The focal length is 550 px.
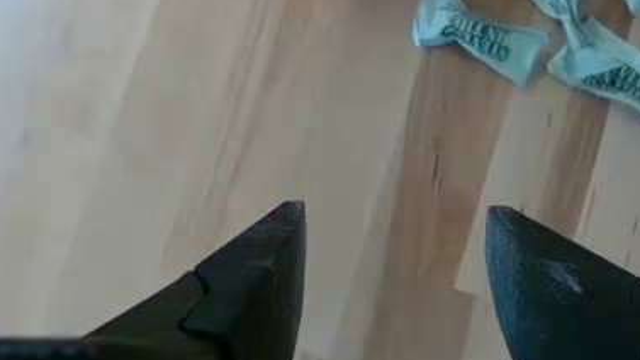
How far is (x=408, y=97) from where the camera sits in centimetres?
25.1

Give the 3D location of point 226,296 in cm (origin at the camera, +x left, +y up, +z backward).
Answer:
(1.1, -1.4, -7.0)

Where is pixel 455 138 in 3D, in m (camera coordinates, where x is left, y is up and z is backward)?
(-0.062, 0.019, -0.247)

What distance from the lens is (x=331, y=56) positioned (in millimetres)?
258

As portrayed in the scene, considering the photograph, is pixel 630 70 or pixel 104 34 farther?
pixel 104 34

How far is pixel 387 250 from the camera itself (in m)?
0.248

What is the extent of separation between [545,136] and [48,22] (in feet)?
0.819

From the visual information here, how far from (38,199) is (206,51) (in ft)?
0.355

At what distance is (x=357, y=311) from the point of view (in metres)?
0.249

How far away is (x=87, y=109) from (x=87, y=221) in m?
0.054

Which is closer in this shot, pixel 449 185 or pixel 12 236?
pixel 449 185

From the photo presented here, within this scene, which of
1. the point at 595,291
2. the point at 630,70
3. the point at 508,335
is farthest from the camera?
the point at 630,70

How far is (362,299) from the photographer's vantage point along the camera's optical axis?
0.816 ft

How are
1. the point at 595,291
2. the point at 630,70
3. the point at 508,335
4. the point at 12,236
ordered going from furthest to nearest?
the point at 12,236 > the point at 630,70 > the point at 508,335 > the point at 595,291

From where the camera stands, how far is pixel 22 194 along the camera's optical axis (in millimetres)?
276

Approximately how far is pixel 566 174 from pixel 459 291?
71mm

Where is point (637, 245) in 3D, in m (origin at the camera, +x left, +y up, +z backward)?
(-0.138, -0.029, -0.232)

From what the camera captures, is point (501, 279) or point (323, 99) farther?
point (323, 99)

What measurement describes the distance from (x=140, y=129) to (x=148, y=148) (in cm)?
1.0

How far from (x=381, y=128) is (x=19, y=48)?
0.187m

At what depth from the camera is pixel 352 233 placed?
0.251m

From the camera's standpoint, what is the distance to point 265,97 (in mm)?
261

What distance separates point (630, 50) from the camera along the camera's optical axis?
231 millimetres
